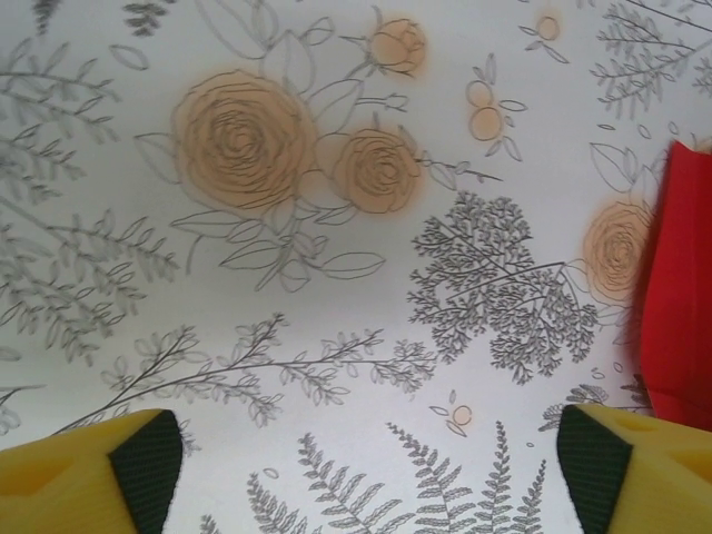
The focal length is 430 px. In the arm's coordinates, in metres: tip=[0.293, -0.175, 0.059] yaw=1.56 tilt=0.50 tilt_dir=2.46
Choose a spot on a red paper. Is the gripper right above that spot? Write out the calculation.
Red paper: at (675, 333)
Going straight down, the gripper lands at: (319, 368)
Gap right in the picture ~ 0.150 m
Gap up in the picture ~ 0.000 m
Picture right, in the arm's axes = (cos(yaw), sin(yaw)) = (cos(1.56), sin(1.56)) = (0.011, 1.000)
Picture up, in the arm's axes = (-sin(yaw), cos(yaw)) = (-1.000, 0.011)
Move = gap right * picture right + gap up * picture up = 0.150 * (0.011, 1.000) + 0.000 * (-1.000, 0.011) = (0.002, 0.150) m
New position = tip + move = (0.293, -0.175) + (0.002, 0.150) = (0.295, -0.025) m
Distance to move = sqrt(0.002**2 + 0.150**2) = 0.150 m
Lined up (within 0.02 m)? 0.150 >= 0.02, so no
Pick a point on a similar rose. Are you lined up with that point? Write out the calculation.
Similar rose: at (614, 244)
Going straight down, the gripper lands at: (319, 368)
Gap right in the picture ~ 0.118 m
Gap up in the picture ~ 0.037 m
Picture right, in the arm's axes = (cos(yaw), sin(yaw)) = (cos(1.56), sin(1.56)) = (0.011, 1.000)
Picture up, in the arm's axes = (-sin(yaw), cos(yaw)) = (-1.000, 0.011)
Move = gap right * picture right + gap up * picture up = 0.118 * (0.011, 1.000) + 0.037 * (-1.000, 0.011) = (-0.036, 0.118) m
New position = tip + move = (0.293, -0.175) + (-0.036, 0.118) = (0.257, -0.057) m
Distance to move = sqrt((-0.036)**2 + 0.118**2) = 0.123 m
Lined up (within 0.02 m)? 0.123 >= 0.02, so no
